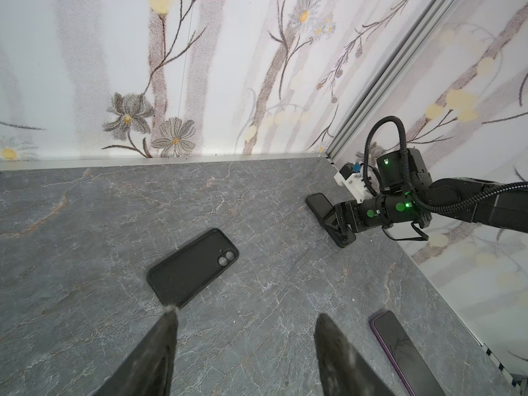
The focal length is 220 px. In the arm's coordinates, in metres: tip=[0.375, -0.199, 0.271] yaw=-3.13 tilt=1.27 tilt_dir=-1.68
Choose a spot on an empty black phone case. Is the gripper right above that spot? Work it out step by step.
Empty black phone case: at (193, 268)
Spot straight below the gripper: (167, 392)
Offset right in the image ≈ 0.009 m
Offset up in the image ≈ 0.151 m
Image right, in the arm's axes = (cos(yaw), sin(yaw)) = (cos(-3.13), sin(-3.13)) = (-1.000, -0.012)
Image up, in the arm's axes = (-sin(yaw), cos(yaw)) = (0.012, -1.000)
Move = offset right · image right + offset up · image up = 0.009 · (-1.000, -0.012) + 0.151 · (0.012, -1.000) = (-0.007, -0.151) m
Goal = tip + move = (0.375, -0.199) + (-0.007, -0.151) = (0.368, -0.350) m
Length of the move = √((-0.007)² + (-0.151)²) = 0.151 m
Lined up (within 0.02 m)? 0.151 ≥ 0.02, so no
